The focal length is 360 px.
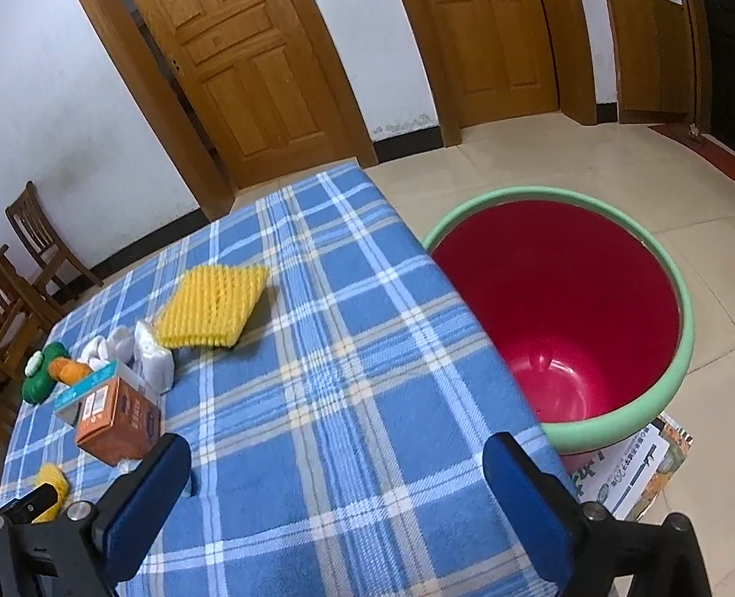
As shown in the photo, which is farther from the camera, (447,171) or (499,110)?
(499,110)

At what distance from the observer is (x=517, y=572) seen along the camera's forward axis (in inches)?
4.17

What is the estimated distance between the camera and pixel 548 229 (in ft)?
1.085

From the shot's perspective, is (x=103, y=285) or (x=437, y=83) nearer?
(x=437, y=83)

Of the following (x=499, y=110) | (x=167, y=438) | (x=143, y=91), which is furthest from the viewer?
(x=499, y=110)

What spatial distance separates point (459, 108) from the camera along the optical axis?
1.771 metres

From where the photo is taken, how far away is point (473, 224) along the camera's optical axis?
13.16 inches

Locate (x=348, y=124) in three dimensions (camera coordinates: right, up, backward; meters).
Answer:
(-0.079, 0.857, -1.607)

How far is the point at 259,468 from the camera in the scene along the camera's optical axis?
17.7 cm

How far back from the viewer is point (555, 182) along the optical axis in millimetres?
1264

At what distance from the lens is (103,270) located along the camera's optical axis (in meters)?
1.957

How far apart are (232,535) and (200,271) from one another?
20.9 centimetres

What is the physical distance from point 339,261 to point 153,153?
71.73 inches

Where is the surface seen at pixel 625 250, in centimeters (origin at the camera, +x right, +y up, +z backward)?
(24.2, 5.1, -26.8)

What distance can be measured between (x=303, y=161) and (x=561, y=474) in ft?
6.837

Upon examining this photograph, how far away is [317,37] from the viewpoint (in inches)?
50.57

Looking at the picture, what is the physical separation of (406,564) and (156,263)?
18.19 inches
